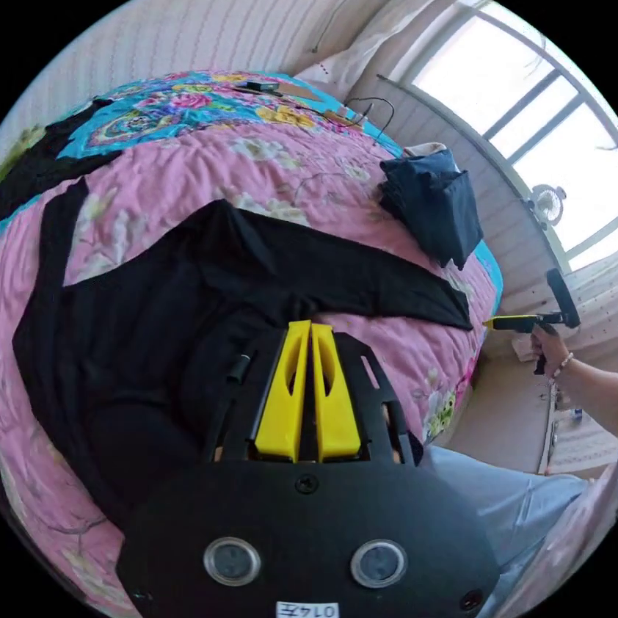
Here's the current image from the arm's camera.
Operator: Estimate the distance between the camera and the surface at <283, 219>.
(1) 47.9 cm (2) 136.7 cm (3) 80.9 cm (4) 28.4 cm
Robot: 1
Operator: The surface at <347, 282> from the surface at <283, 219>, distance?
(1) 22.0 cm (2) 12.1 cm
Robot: 1
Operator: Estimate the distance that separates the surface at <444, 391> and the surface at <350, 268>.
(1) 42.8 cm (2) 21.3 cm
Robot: 1
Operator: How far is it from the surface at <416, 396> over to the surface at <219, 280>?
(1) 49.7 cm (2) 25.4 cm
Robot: 1
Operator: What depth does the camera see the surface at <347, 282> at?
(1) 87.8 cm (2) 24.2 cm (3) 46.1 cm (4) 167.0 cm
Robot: 3
